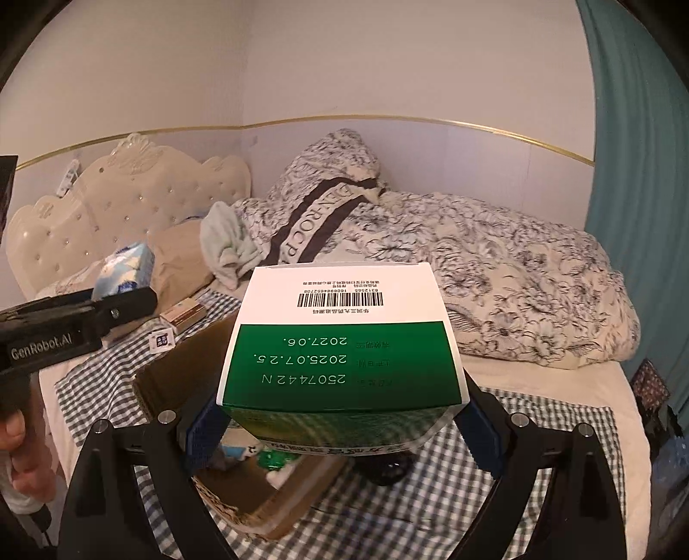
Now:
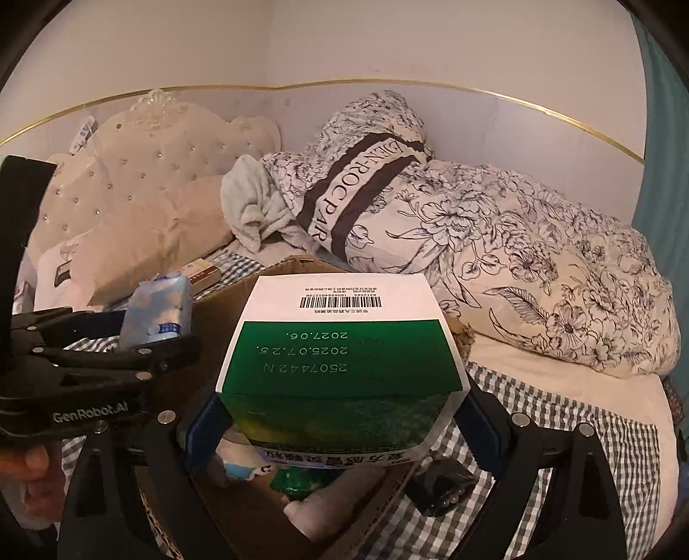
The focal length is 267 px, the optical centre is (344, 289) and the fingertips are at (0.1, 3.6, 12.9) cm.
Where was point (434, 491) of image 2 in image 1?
[380, 465]
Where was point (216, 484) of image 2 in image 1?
[217, 469]
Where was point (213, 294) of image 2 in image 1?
[202, 328]
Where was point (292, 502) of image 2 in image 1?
[272, 471]
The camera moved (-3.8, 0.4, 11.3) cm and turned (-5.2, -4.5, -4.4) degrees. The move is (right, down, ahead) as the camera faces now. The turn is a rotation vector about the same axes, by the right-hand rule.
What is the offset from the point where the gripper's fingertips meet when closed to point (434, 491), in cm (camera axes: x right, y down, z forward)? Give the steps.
Match in image 1: (380, 465)
Lens distortion: too large to triangulate
Estimated depth ≈ 20.2 cm
Right of the camera ≈ 9.2 cm
Down from the camera ≈ 20.6 cm
From the fingertips = (right, down, depth) − fingertips = (9.2, 20.6, 20.2) − (0.1, 3.6, 12.9) = (9.1, 17.0, 7.3) cm
If I closed now, would that point be between the fingertips? no
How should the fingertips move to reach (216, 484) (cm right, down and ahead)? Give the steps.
Match in image 1: (217, 469)
Lens distortion: too large to triangulate
Estimated depth ≈ 19.5 cm
Right of the camera ≈ -13.1 cm
Down from the camera ≈ 20.0 cm
From the fingertips = (right, down, depth) − fingertips = (-13.1, 20.0, 19.5) − (0.1, 3.6, 12.9) = (-13.2, 16.4, 6.6) cm
If I closed now, would that point be between the fingertips? no
